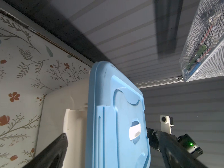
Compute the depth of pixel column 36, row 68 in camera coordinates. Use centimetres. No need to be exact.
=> 22 cm
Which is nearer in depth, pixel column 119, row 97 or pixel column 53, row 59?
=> Pixel column 119, row 97
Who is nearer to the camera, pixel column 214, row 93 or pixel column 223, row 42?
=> Pixel column 223, row 42
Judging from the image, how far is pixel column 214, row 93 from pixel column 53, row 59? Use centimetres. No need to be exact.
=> 92 cm
